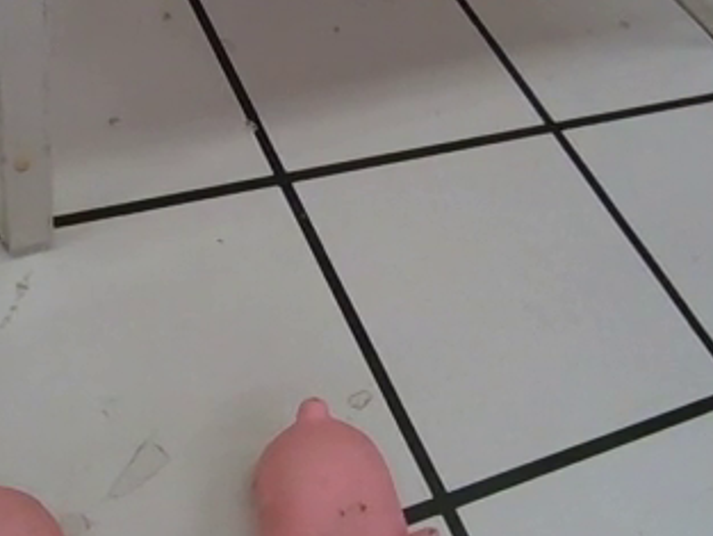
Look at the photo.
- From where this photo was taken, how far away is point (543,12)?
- approx. 0.341 meters
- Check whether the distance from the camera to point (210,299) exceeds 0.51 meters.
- no
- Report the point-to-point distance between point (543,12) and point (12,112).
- approx. 0.223 meters
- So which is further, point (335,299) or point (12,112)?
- point (335,299)
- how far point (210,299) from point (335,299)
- approx. 0.034 meters
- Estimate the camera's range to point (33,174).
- approx. 0.198 meters
